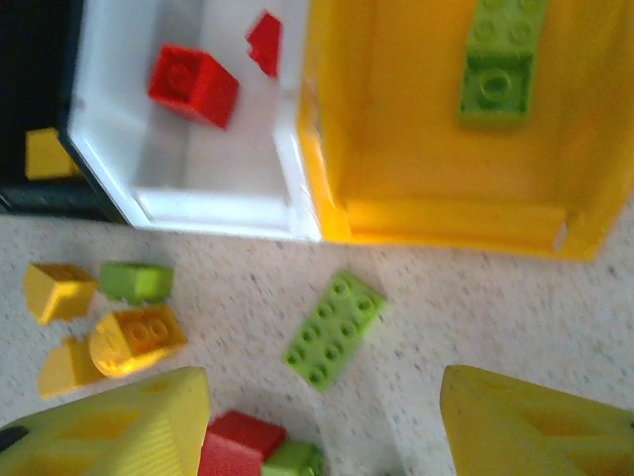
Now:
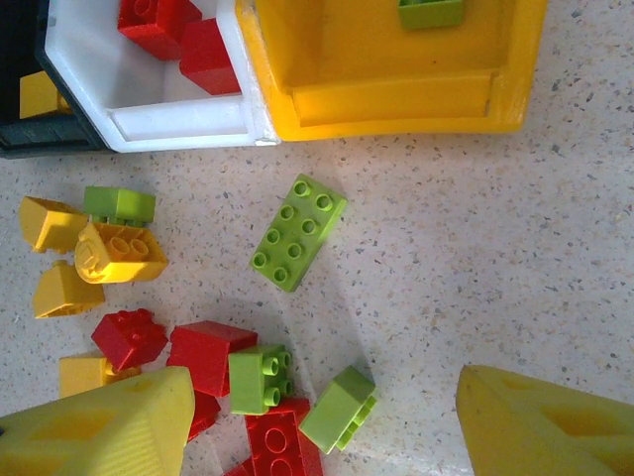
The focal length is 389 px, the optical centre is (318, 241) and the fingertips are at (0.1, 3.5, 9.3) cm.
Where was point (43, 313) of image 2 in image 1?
[49, 393]
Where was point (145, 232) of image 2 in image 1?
[162, 309]
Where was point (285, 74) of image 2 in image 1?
[338, 183]
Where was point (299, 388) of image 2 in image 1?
out of view
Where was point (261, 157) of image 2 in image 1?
[294, 243]
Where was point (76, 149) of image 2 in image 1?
[89, 217]
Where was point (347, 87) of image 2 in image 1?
[404, 204]
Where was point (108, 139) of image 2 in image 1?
[129, 216]
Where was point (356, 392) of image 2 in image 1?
out of view
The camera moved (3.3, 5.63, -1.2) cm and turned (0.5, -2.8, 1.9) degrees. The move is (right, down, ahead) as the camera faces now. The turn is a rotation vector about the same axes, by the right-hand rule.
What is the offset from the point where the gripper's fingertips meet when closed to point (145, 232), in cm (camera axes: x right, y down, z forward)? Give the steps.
In image 1: (162, 309)
Lens distortion: small
With the camera's turn undone = (162, 309) rotated by (-0.5, 2.8, -1.9) degrees = (186, 316)
Disparity in y = 316 - 232 = 84 px
Pixels from centre = 316 - 241 = 75 px
Depth = (focal length * move down - pixels from centre * move ahead) / disparity = (389 * 5.63 - 75 * (-1.2)) / 84 = (2190.07 - (-90)) / 84 = 2280.07 / 84 = 27.1 cm
Right of the camera ≈ -12.2 cm
Down from the camera ≈ -0.7 cm
From the fingertips = (right, down, depth) - fingertips = (-12.2, -0.7, 27.1) - (0.1, 3.5, 9.3) = (-12.3, -4.2, 17.8) cm
Between the fingers? no
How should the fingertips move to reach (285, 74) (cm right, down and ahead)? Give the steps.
In image 1: (338, 183)
Lens distortion: small
With the camera's turn undone = (338, 183) rotated by (-0.5, 2.8, -1.9) degrees = (355, 185)
Disparity in y = 185 - 74 = 111 px
Pixels from centre = 185 - 241 = -56 px
Depth = (focal length * move down - pixels from centre * move ahead) / disparity = (389 * 5.63 - (-56) * (-1.2)) / 111 = (2190.07 - 67.2) / 111 = 2122.87 / 111 = 19.1 cm
Right of the camera = (x - centre x) * depth / focal length = (285 - 318) * 19.1 / 389 = -1.6 cm
Down from the camera = (y - centre y) * depth / focal length = (74 - 241) * 19.1 / 389 = -8.2 cm
From the fingertips = (right, down, depth) - fingertips = (-1.6, -8.2, 19.1) - (0.1, 3.5, 9.3) = (-1.7, -11.7, 9.8) cm
Between the fingers? no
